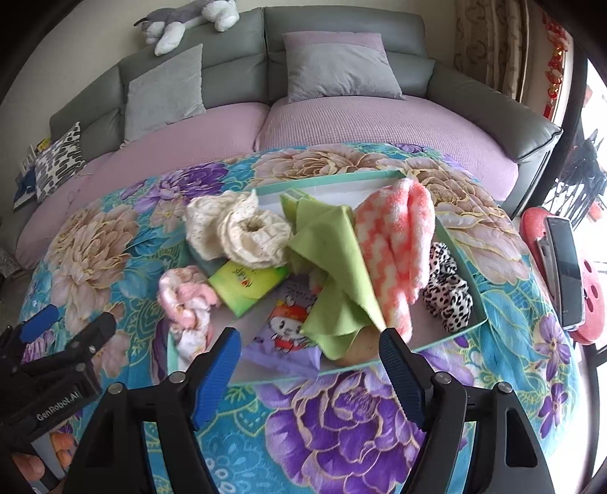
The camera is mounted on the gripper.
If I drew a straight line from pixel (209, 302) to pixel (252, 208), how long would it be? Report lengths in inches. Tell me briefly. About 3.7 inches apart.
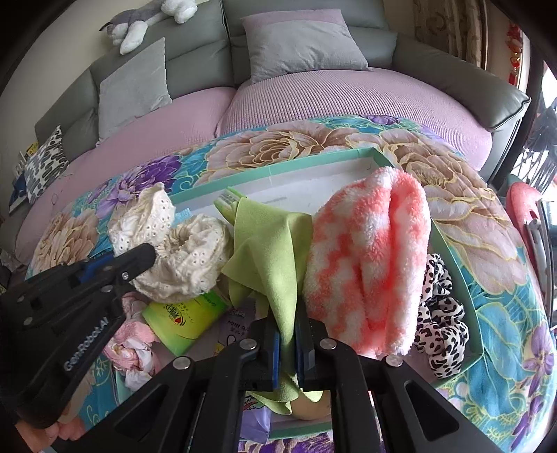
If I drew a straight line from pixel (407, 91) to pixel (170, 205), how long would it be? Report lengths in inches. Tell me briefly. About 24.1 inches apart.
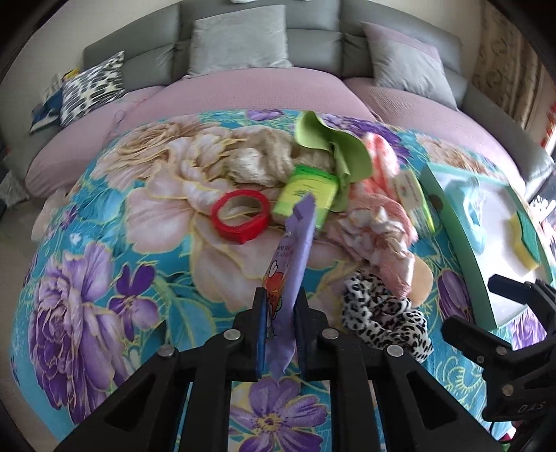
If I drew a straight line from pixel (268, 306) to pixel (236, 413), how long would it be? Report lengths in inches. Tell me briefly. About 3.6 inches apart.
